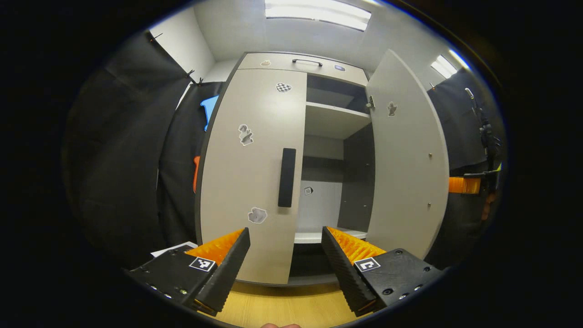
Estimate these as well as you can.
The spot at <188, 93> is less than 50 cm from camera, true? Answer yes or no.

no

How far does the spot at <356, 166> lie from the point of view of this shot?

roughly 50.9 cm

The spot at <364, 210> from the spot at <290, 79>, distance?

roughly 52.3 cm

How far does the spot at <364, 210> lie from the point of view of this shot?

roughly 41.3 cm

